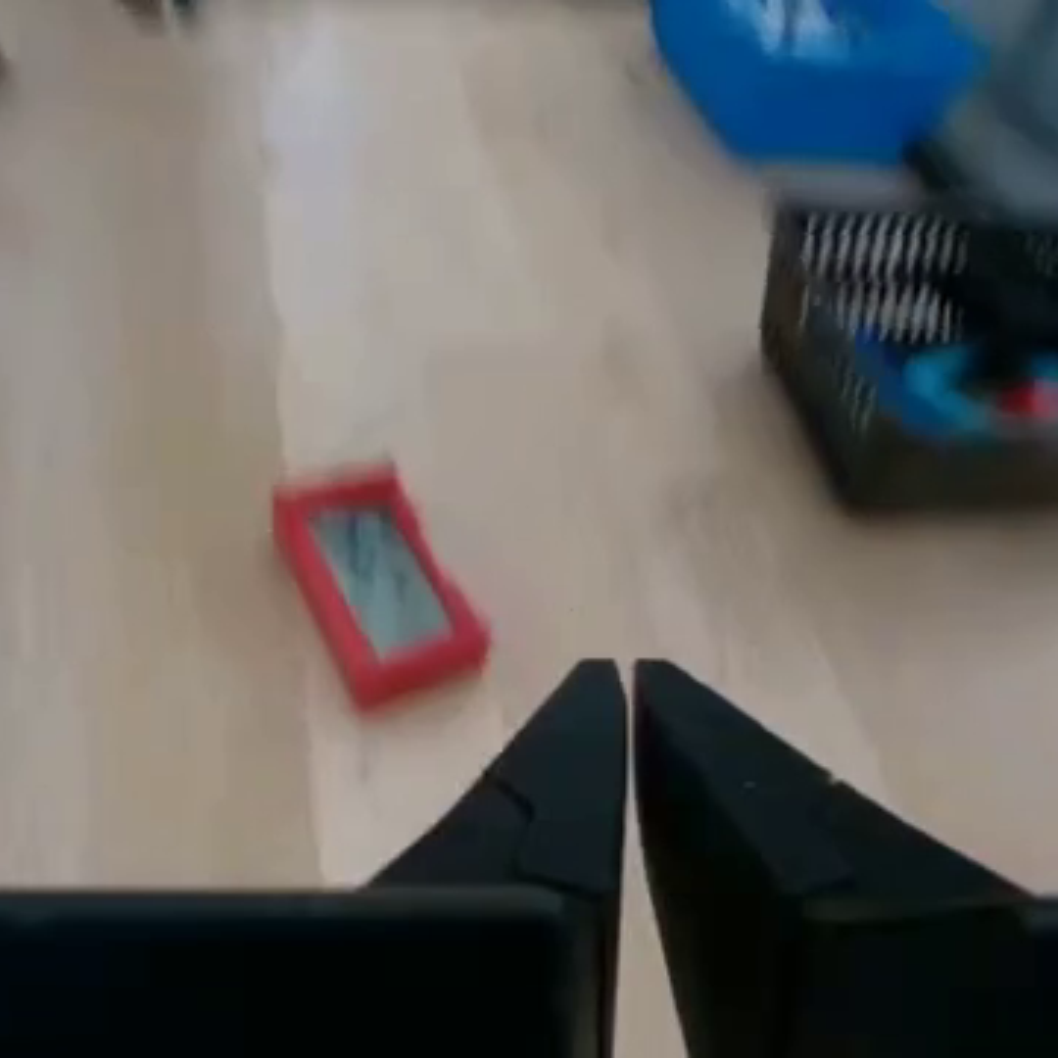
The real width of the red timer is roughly 0.035 m.
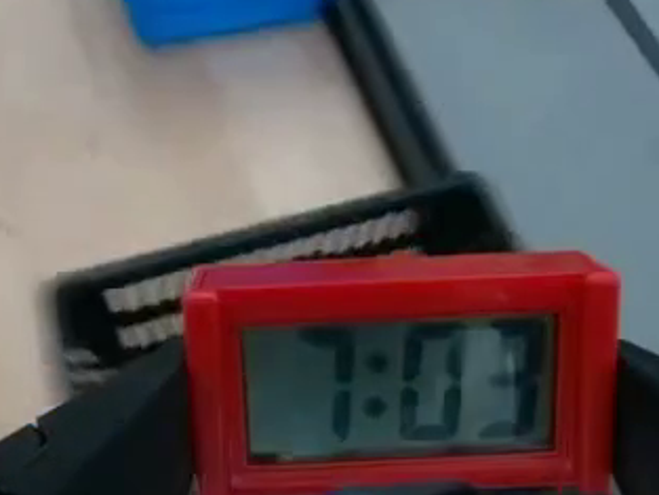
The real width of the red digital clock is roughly 0.031 m.
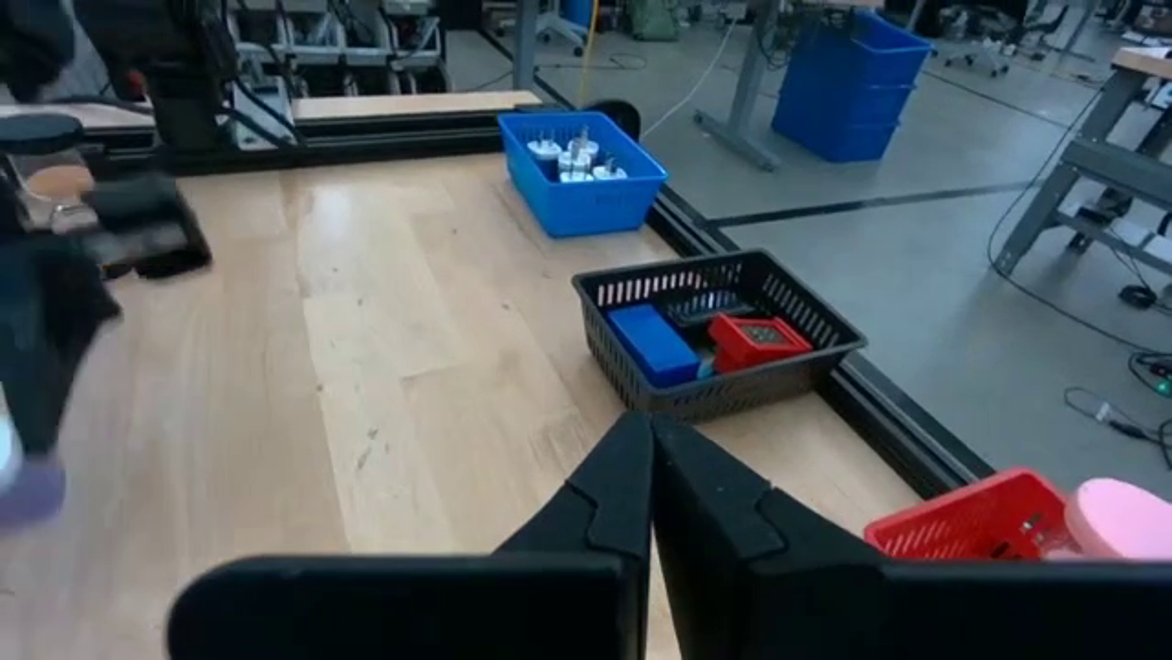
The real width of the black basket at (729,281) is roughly 0.159 m.
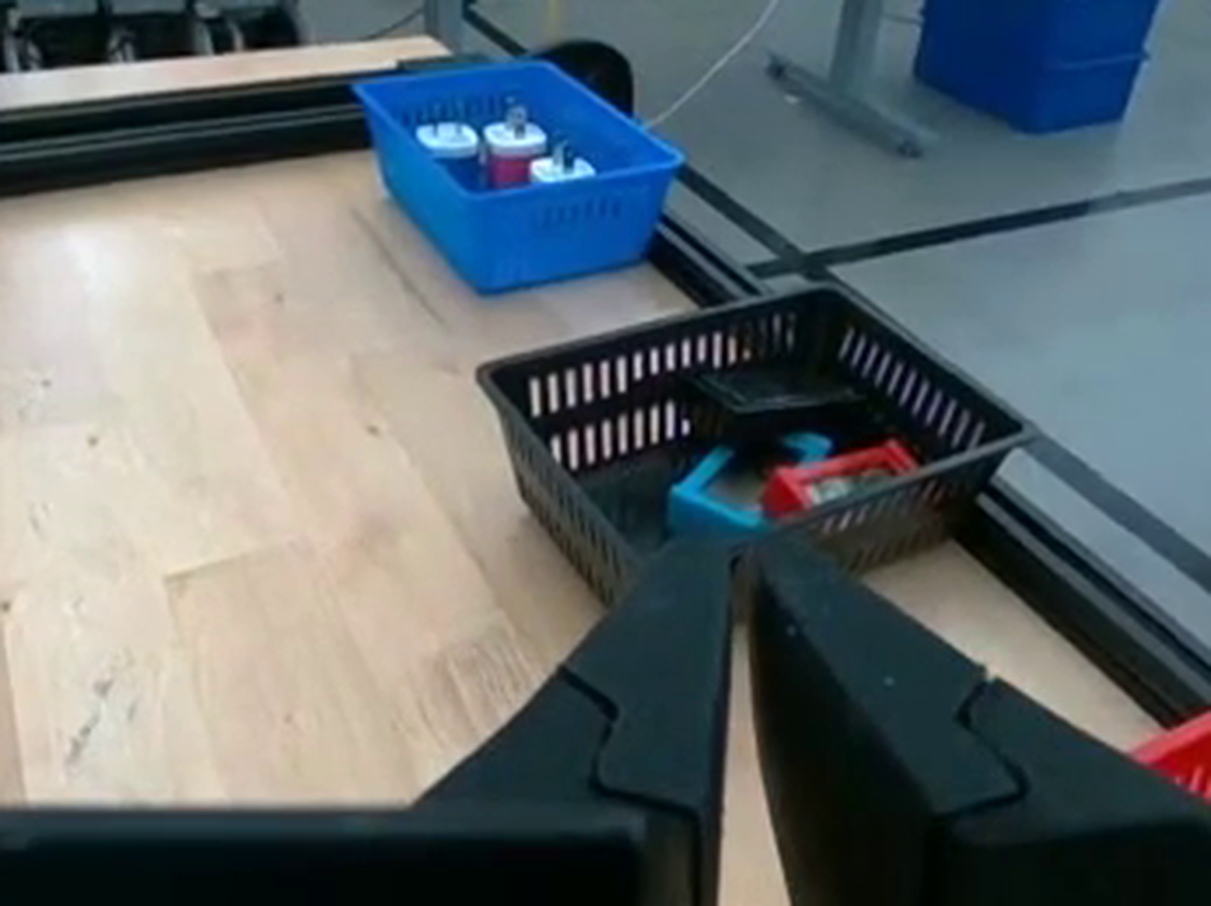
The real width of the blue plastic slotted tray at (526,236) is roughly 0.133 m.
